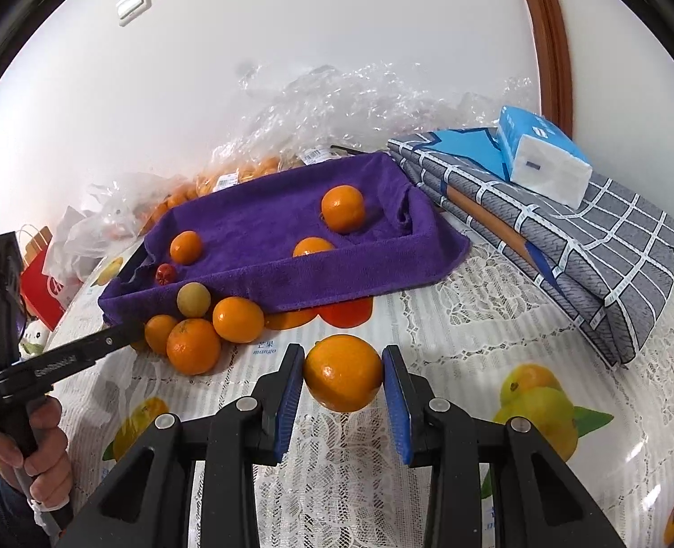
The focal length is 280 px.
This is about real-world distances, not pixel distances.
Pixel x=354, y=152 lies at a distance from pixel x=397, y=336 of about 29.3 cm.
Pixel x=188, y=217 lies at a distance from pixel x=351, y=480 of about 38.4 cm.
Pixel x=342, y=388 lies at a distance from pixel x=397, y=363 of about 2.3 cm.
